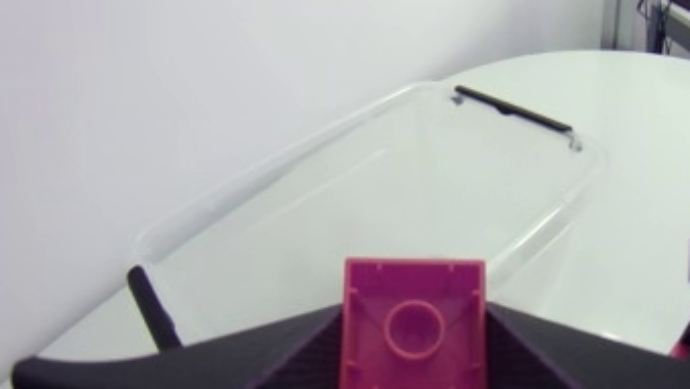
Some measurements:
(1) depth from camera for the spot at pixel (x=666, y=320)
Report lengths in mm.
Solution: 333 millimetres
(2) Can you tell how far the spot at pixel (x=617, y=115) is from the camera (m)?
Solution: 0.609 metres
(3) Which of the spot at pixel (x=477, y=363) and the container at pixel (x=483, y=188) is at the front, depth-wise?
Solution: the spot at pixel (x=477, y=363)
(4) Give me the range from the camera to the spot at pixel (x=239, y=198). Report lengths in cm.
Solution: 32.1 centimetres
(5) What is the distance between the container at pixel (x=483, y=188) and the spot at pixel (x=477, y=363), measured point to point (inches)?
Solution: 11.7 inches
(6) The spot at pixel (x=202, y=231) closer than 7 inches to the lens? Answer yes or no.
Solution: no
